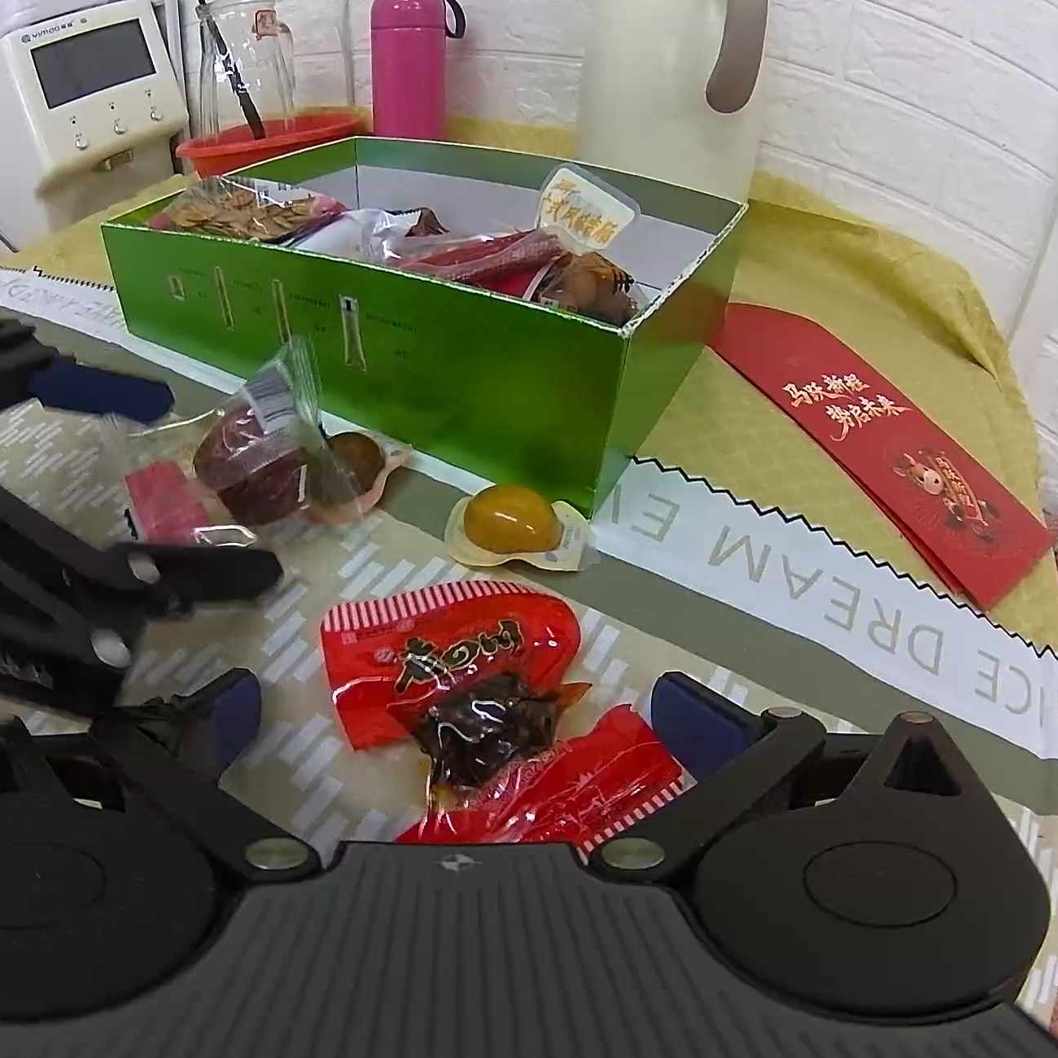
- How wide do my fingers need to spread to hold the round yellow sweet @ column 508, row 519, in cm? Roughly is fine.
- 3 centimeters
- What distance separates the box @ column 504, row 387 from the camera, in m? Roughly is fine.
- 0.18 meters
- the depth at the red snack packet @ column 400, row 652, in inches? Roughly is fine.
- 6 inches
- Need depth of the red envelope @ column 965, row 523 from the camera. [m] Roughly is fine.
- 0.19 meters
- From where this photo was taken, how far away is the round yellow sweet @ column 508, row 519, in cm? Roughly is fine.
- 18 centimeters
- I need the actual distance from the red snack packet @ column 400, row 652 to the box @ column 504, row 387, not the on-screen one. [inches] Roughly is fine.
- 3 inches
